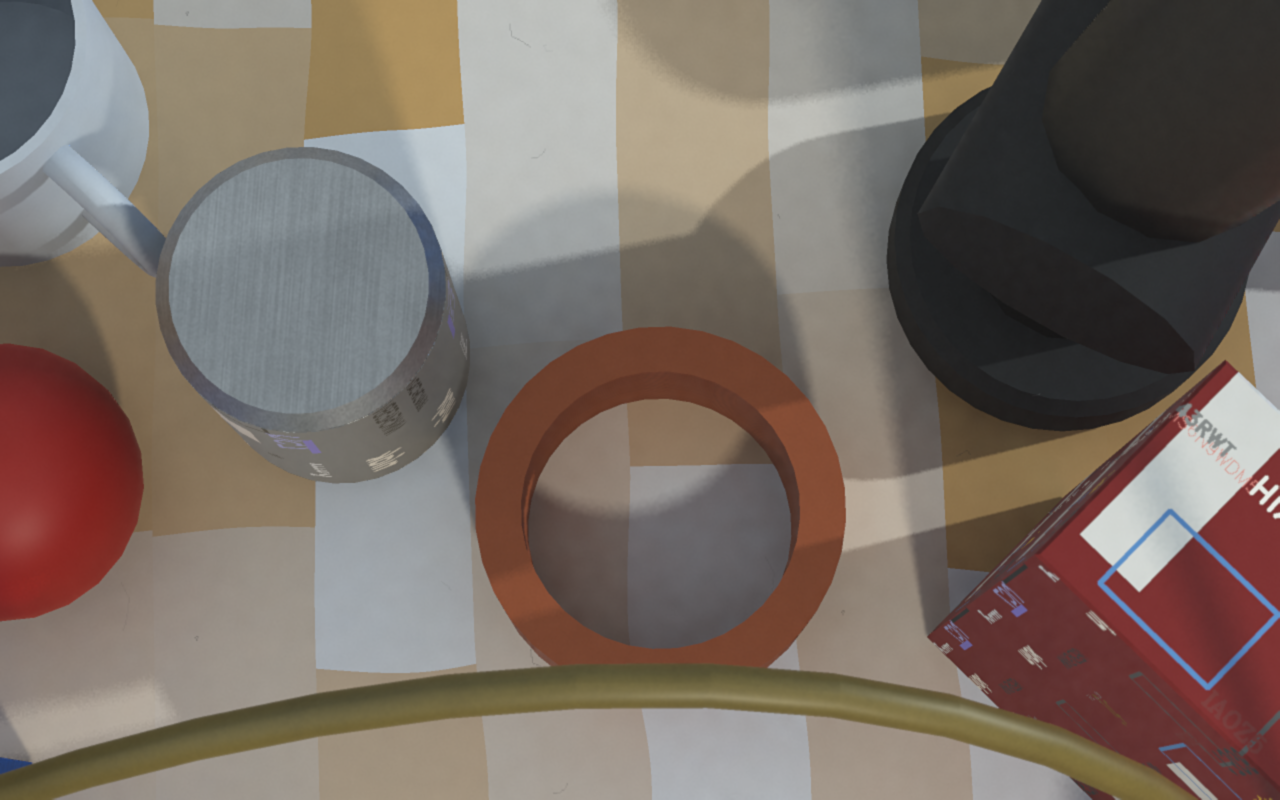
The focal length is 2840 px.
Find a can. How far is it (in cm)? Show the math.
Pixel: (315, 313)
Opposite edges: (218, 412), (423, 212)
Span in pixels = sqrt((423 - 218)^2 + (412 - 212)^2) = 286 px
Physical span: about 7.3 cm
Distance = focal length * physical span / span in pixels = 2840 * 7.3 / 286 = 72.5 cm
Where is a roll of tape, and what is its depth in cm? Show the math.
Pixel: (679, 378)
Opposite edges: (476, 495), (844, 498)
Span in pixels = sqrt((844 - 476)^2 + (498 - 495)^2) = 368 px
Physical span: about 10.0 cm
Distance = focal length * physical span / span in pixels = 2840 * 10.0 / 368 = 77.2 cm
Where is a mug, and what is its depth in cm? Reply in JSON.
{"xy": [71, 137], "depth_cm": 75.8}
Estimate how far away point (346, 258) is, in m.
0.721
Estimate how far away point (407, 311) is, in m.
0.719
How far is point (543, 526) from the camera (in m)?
0.821
